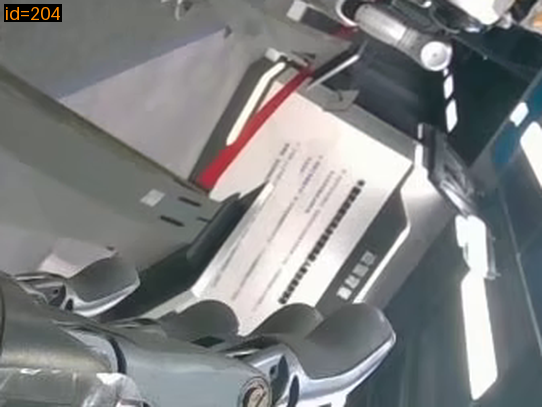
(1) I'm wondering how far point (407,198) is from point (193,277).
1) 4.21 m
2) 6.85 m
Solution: 2)
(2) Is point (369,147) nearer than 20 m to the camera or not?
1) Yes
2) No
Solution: 1)
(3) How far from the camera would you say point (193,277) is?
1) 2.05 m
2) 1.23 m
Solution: 2)
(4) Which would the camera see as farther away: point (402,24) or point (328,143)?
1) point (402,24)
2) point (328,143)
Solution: 2)
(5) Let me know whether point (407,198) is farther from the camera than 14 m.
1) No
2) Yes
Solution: 1)
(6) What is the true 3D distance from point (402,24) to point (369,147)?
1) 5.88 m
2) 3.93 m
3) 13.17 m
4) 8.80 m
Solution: 1)
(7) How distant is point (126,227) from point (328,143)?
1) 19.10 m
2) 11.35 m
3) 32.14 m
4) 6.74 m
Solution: 4)
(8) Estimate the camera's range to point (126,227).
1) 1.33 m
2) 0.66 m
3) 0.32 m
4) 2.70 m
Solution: 1)
